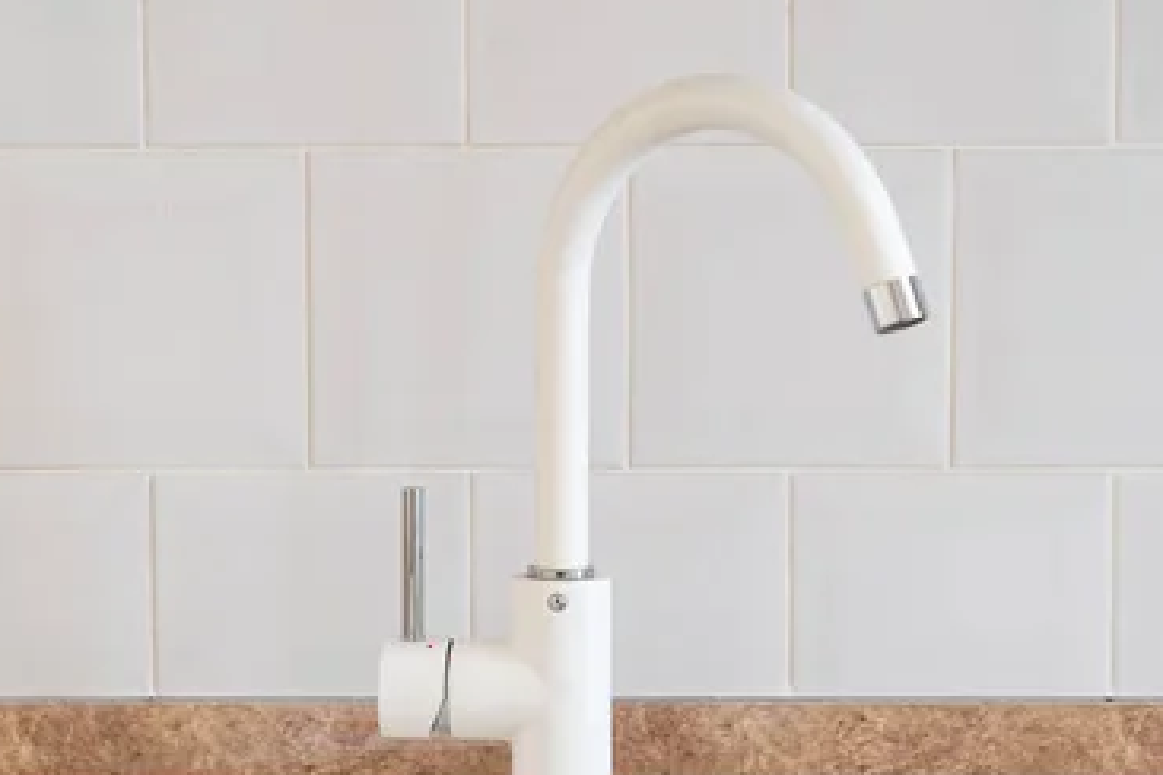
[request] Determine whether the curved faucet spout is narrower than 0.089 m. Yes or no?
[reply] No
[request] Actual length of the curved faucet spout, please. In m, please. Leave out the unit.
[reply] 0.24
[request] Kindly provide the distance between the kitchen faucet at pixel (564,579) and the square ceramic tile at pixel (1113,306). In m, please. Leave out the unit.
[reply] 0.33
[request] camera to the square ceramic tile at pixel (1113,306) distance pls
In m, please. Leave out the unit.
[reply] 1.73
